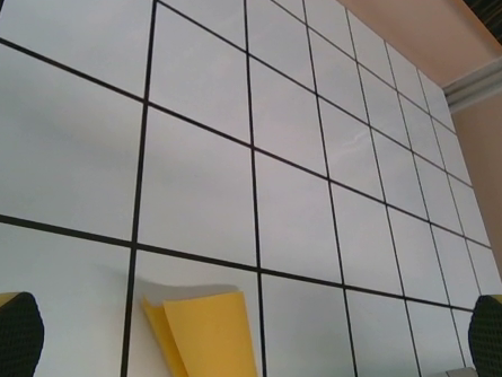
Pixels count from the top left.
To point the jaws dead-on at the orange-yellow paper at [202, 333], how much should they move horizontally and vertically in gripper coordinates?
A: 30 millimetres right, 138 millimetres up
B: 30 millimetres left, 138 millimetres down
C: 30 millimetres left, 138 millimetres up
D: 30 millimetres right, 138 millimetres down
B
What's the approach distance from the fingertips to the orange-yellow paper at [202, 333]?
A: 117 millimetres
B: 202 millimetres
A
